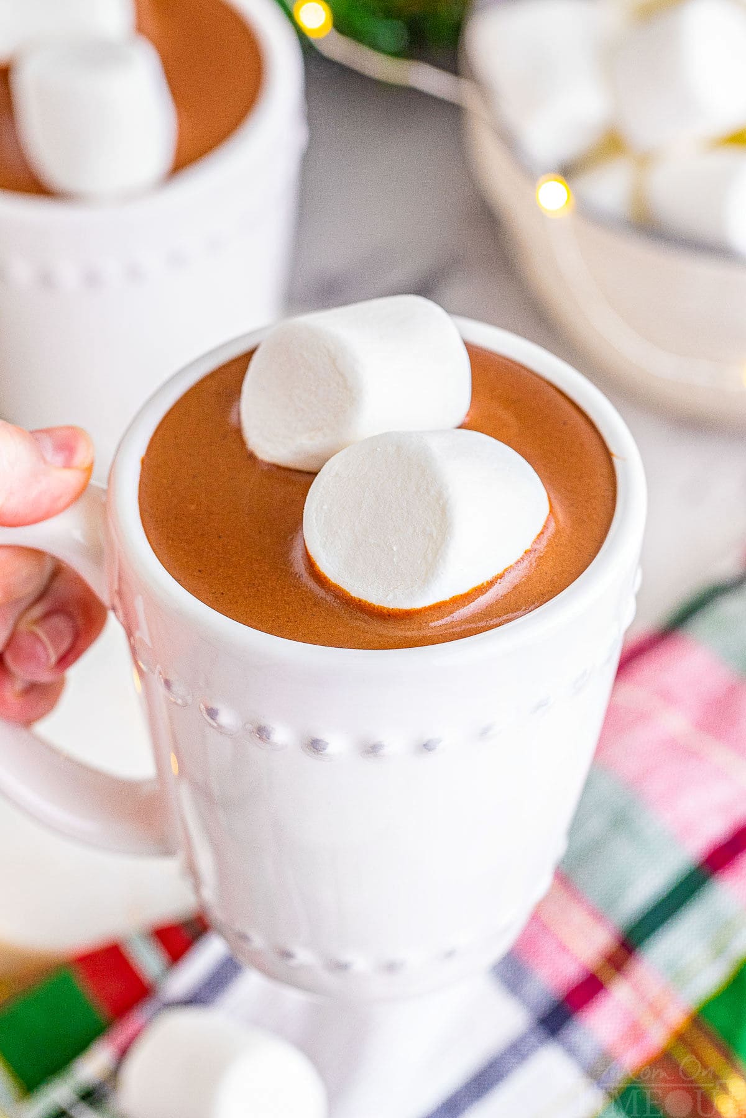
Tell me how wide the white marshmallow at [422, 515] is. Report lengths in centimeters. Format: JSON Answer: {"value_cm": 2.8}
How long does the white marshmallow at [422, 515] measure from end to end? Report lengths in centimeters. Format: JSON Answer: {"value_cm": 4.0}
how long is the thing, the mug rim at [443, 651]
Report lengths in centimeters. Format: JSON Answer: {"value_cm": 9.1}
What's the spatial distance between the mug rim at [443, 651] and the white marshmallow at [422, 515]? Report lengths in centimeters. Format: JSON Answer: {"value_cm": 2.3}
